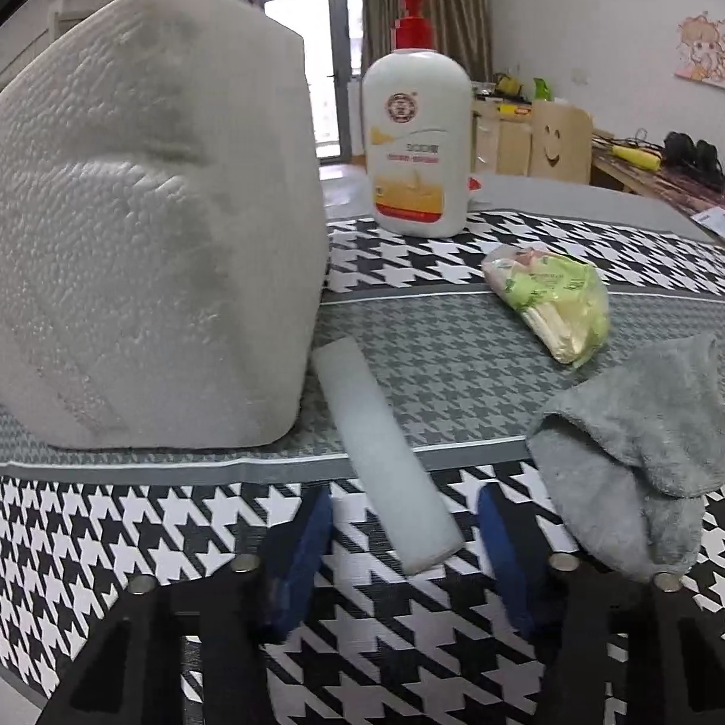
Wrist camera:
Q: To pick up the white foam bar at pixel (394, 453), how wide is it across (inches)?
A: 0.9 in
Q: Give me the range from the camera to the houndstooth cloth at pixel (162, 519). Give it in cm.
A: 12.3 cm
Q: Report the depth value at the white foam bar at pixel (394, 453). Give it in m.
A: 0.134 m
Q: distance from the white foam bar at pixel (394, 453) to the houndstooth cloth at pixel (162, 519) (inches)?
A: 4.0 in
